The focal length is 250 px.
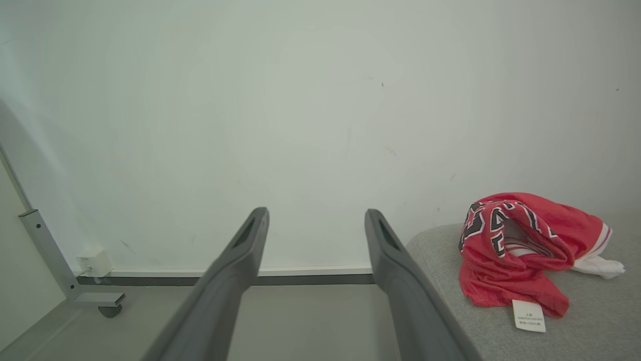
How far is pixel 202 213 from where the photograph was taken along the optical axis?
0.750m

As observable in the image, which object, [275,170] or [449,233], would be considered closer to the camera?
[449,233]

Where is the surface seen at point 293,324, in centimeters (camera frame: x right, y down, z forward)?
(-7.5, 34.8, 69.0)

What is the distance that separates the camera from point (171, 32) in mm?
562

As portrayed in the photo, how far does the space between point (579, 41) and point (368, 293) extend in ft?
2.625

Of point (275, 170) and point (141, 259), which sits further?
point (141, 259)

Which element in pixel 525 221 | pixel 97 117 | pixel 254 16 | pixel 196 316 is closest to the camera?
pixel 196 316

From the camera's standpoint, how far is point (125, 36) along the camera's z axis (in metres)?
0.574

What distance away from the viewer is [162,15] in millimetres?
550

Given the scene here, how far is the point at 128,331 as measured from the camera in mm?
715

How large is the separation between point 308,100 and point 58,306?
966 millimetres

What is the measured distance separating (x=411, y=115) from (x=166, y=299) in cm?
95.1

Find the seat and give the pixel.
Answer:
(590, 326)

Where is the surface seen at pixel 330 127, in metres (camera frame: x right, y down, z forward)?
(0.027, -0.186, 0.614)

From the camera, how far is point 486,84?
0.541m

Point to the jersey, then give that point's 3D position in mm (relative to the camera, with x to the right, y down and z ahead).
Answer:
(520, 251), at (227, 57, 270)

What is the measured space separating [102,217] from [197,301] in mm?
1006

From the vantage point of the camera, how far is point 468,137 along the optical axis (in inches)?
23.20

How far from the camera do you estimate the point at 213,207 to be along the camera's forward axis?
2.425 feet
